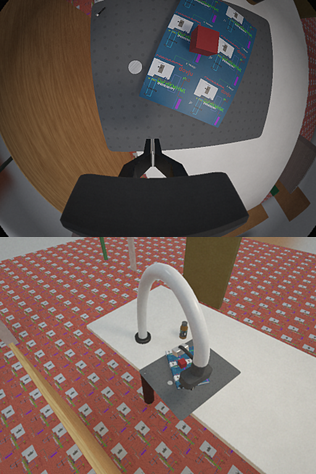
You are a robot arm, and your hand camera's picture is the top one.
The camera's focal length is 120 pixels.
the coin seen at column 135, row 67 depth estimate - 0.171 meters
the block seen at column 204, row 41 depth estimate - 0.117 meters
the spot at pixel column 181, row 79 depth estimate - 0.165 meters
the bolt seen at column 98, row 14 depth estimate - 0.127 meters
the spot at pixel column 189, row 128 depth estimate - 0.214 meters
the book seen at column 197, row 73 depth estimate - 0.162 meters
